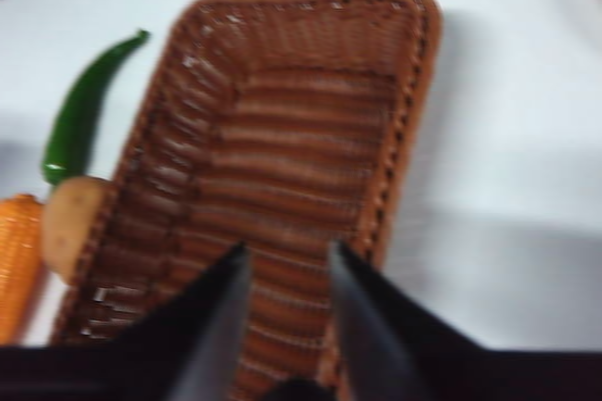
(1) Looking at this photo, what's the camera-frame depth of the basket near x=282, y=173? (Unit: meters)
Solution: ~0.348 m.
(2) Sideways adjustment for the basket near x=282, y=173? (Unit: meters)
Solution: Left by 0.006 m.
